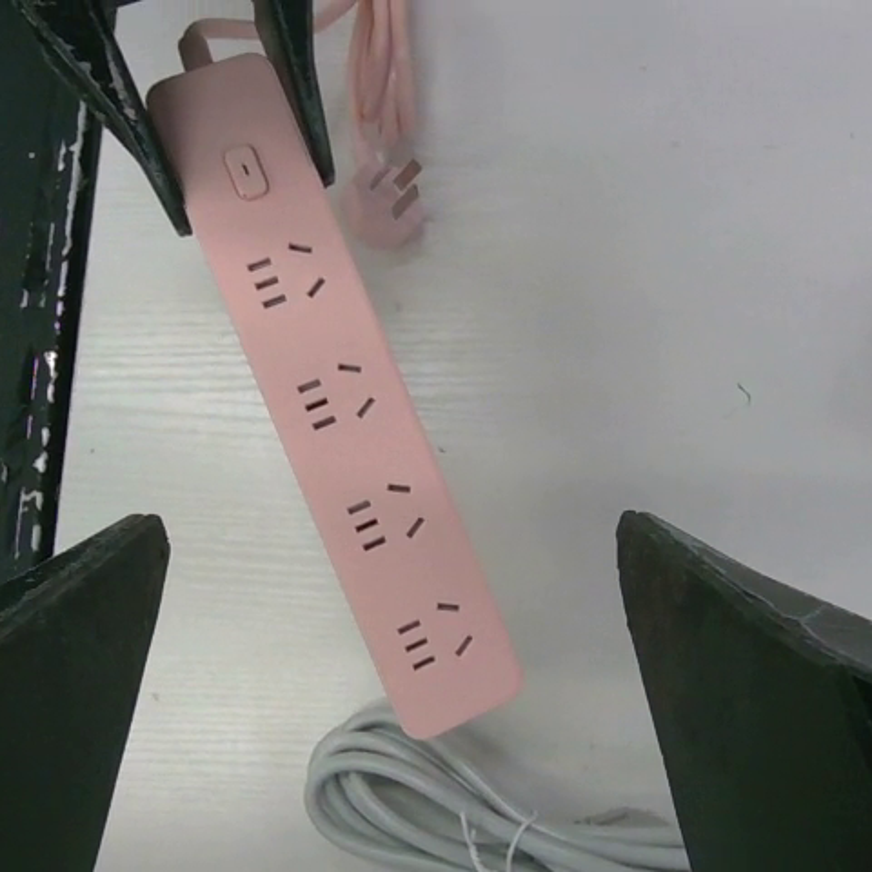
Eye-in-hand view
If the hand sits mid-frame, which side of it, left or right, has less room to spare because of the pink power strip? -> left
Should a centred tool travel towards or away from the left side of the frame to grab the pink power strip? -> towards
